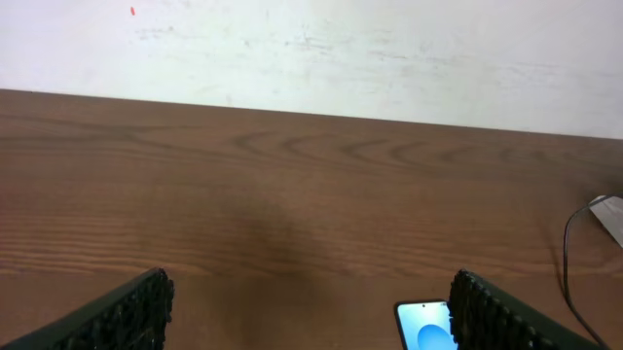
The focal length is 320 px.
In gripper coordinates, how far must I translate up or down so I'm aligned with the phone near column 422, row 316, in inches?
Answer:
down: 10.0 in
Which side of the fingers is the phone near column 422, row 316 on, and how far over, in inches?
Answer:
right: 5.3 in
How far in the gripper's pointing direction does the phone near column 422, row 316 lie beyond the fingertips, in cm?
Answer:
20.1 cm
